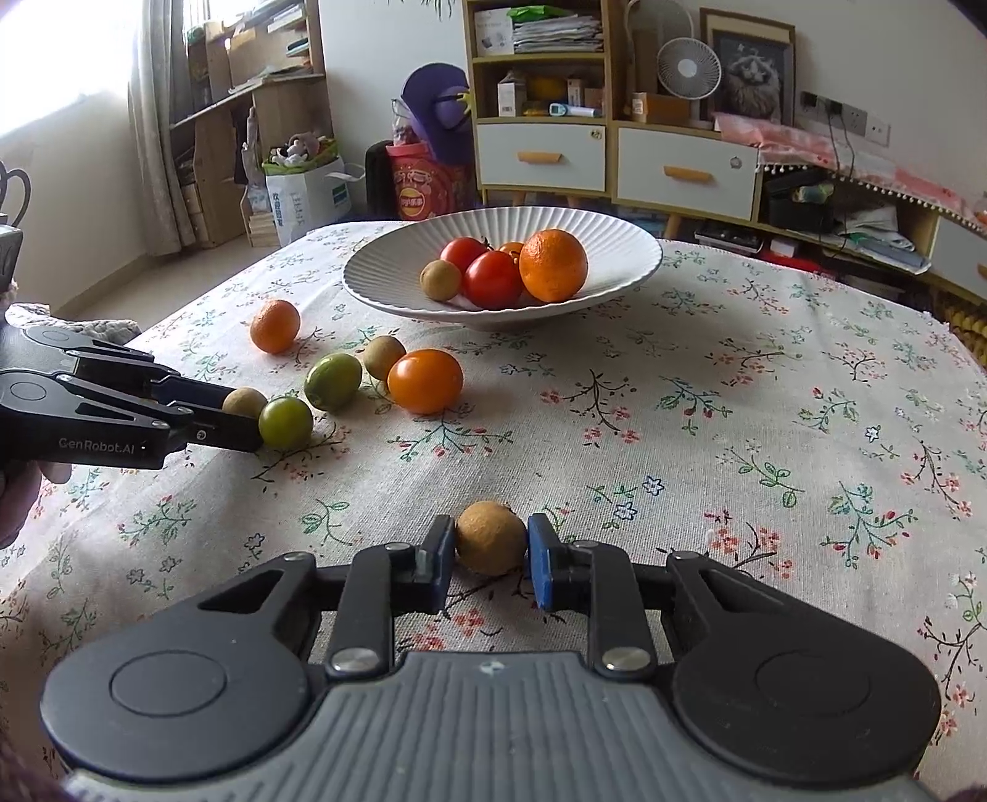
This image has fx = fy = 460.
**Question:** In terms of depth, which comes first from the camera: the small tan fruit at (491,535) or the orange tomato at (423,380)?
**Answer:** the small tan fruit

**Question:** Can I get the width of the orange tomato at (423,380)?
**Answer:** 36 mm

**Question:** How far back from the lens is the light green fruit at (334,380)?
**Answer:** 222 mm

